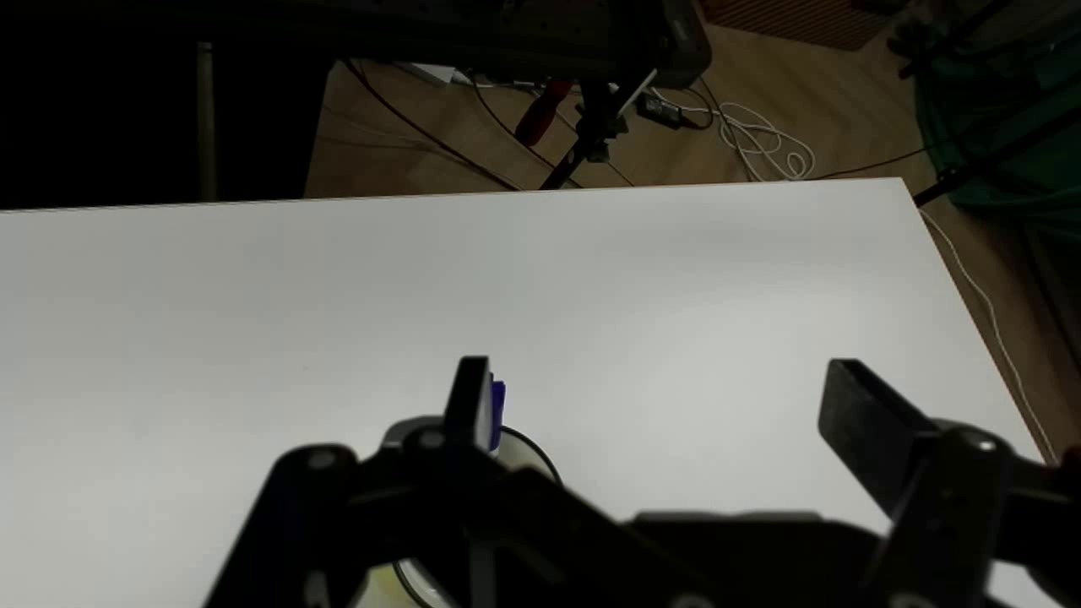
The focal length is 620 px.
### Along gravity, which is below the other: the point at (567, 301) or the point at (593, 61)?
The point at (567, 301).

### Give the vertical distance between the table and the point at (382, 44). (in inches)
2.8 inches.

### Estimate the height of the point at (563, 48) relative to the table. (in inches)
3.4 inches.

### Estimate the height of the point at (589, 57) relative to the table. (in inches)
3.2 inches.

